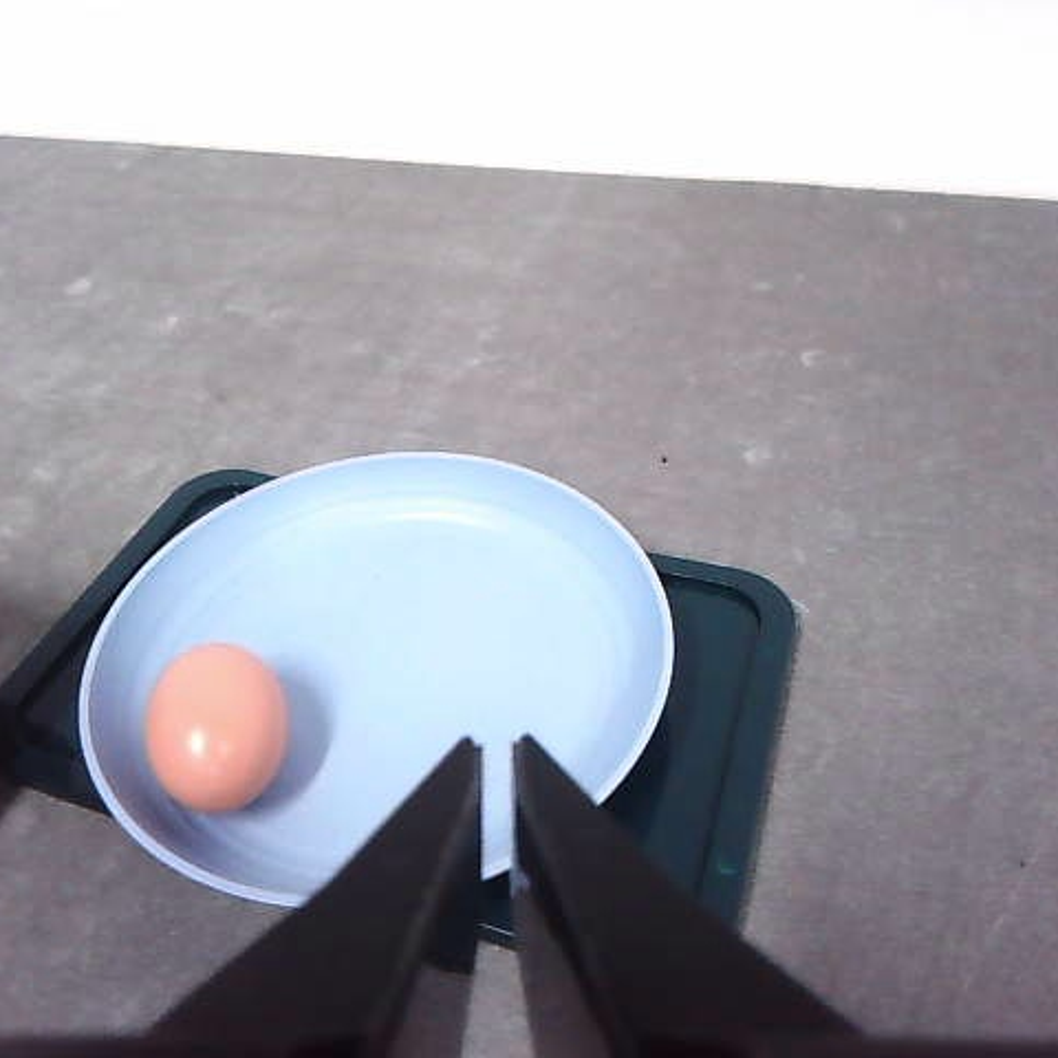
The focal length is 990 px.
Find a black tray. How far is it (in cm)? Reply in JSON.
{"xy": [697, 787], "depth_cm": 32.0}
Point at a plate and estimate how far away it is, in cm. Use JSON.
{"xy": [433, 600], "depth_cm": 38.1}
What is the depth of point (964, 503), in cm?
41.5
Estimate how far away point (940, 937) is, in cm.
28.6
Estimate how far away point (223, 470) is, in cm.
45.0
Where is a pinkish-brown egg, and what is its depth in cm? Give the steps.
Pixel: (217, 717)
Opposite edges: (217, 644), (217, 810)
Size in pixels = 810 − 644 = 166 px
Real size ≈ 5.2 cm
Distance = focal length × real size ÷ size in pixels = 990 × 5.2 ÷ 166 = 31.0 cm
